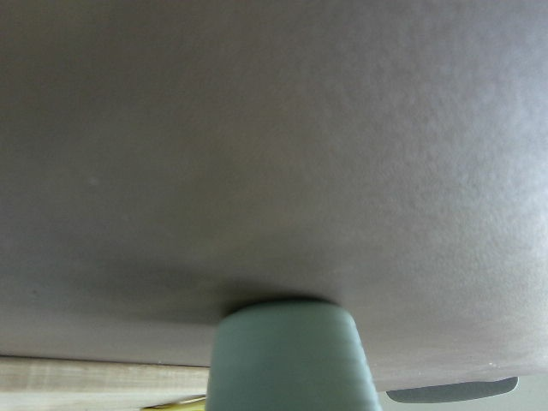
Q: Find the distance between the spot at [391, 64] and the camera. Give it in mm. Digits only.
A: 52
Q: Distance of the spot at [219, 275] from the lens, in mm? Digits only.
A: 119
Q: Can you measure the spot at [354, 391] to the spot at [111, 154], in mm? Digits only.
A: 109
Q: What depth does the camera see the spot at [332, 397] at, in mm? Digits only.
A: 125
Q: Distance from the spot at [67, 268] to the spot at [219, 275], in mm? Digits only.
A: 41
